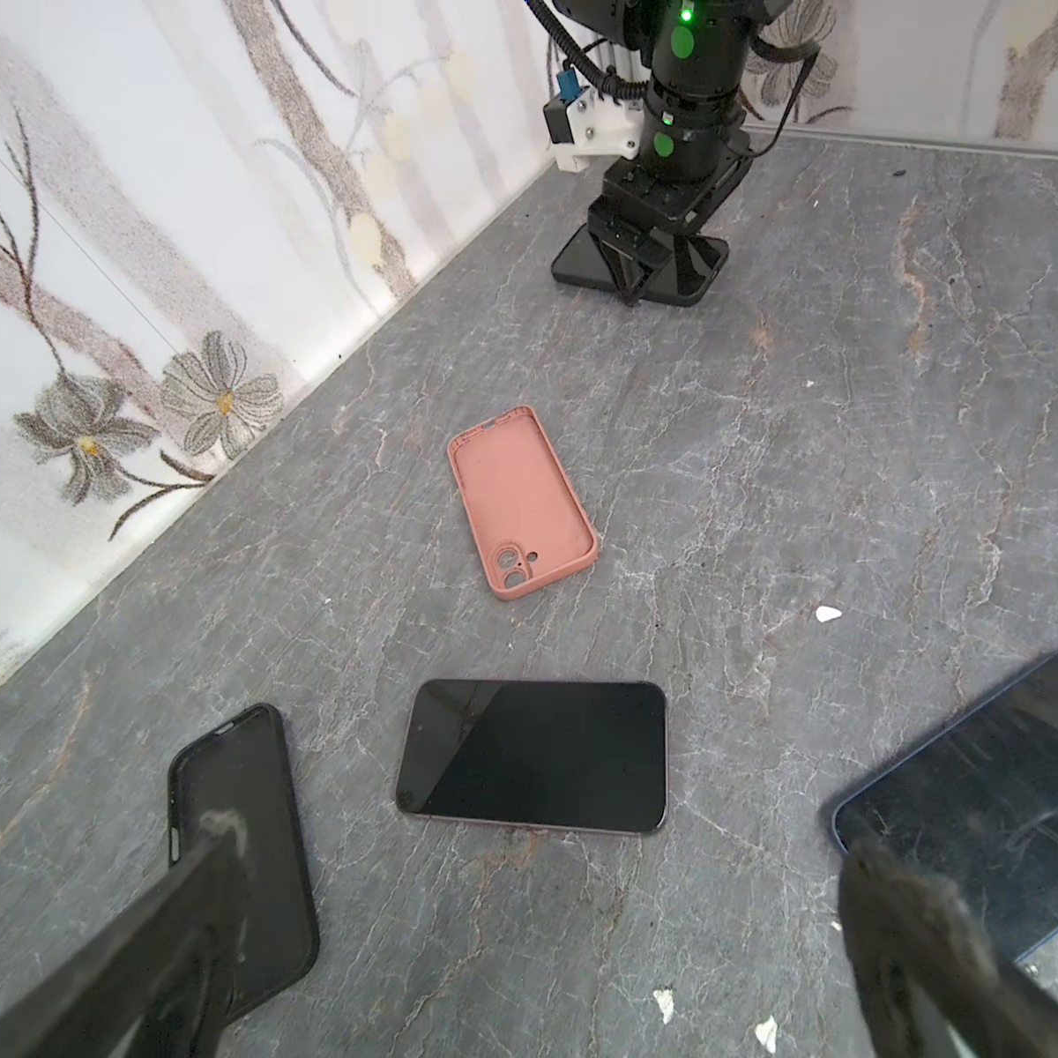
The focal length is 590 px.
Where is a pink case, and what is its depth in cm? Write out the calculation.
Pixel: (532, 526)
Edges: (470, 523), (567, 481)
Size in pixels = √((567 − 470)² + (523 − 481)²) = 106 px
True size ≈ 7.3 cm
Distance = focal length × true size / size in pixels = 590 × 7.3 / 106 = 40.6 cm
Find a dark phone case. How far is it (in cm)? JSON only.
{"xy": [232, 769], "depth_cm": 36.4}
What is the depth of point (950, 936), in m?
0.07
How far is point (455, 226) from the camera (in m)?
0.67
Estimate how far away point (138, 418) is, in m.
0.51
